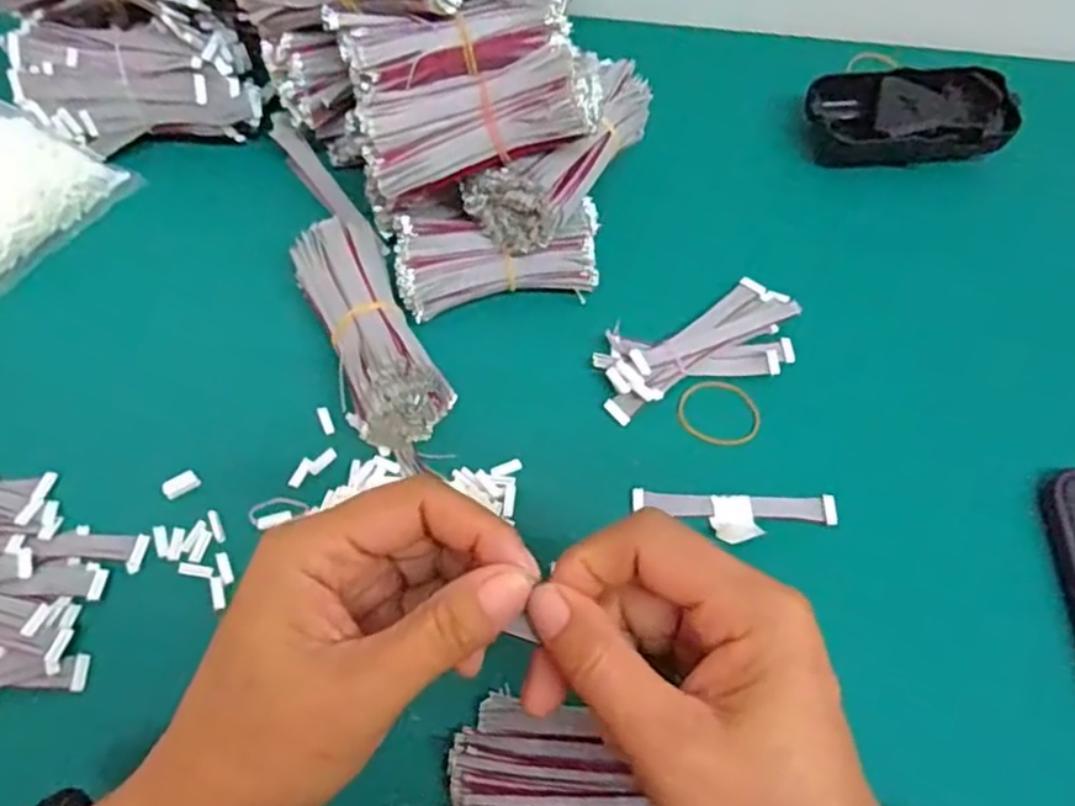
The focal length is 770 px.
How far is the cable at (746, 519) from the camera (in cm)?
33.9
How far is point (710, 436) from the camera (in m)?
0.36
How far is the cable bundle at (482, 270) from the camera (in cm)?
36.8
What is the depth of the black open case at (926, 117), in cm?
42.9
